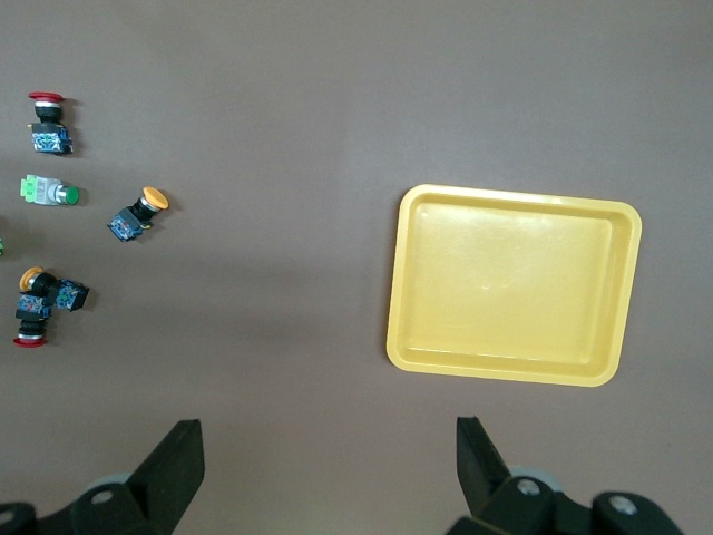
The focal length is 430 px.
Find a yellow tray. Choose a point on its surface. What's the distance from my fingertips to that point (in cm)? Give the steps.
Where the fingertips would meet: pixel (330, 426), depth ≈ 16.4 cm
Yellow tray: pixel (514, 283), depth ≈ 62.7 cm
Ahead = object depth - fingertip depth = 62.7 - 16.4 = 46.3 cm
Right of the fingertips ≈ 23.7 cm
Down from the fingertips ≈ -3.9 cm
Distance = √(ahead² + right² + down²) = √(46.3² + 23.7² + (-3.9)²) = 52.2 cm
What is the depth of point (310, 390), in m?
0.651
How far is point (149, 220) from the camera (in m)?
0.609
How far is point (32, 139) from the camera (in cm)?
60.8
